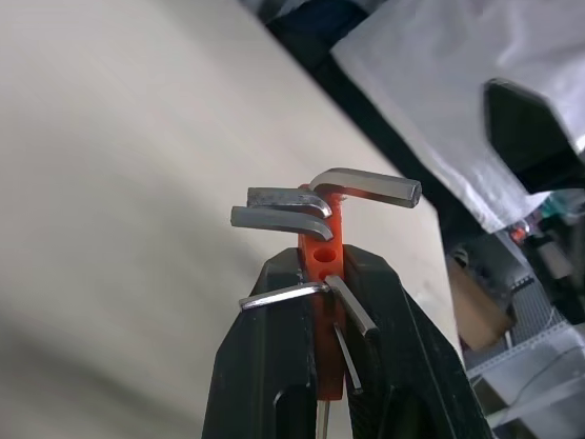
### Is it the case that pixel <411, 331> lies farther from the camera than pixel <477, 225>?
no

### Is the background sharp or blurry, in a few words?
Blurry and out of focus

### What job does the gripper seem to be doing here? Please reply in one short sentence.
It seems to be holding or moving an orange hex key holder above a pale surface.

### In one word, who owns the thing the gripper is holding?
Unknown

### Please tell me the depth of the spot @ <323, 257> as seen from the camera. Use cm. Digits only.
8.9

